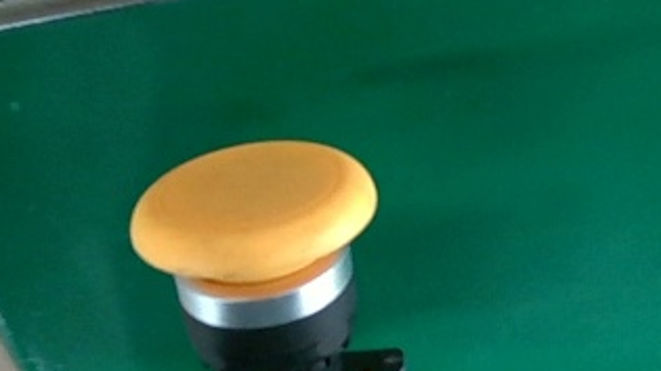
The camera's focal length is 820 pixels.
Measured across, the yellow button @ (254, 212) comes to 1.5 inches.
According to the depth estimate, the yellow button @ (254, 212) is 4.8 inches from the camera.
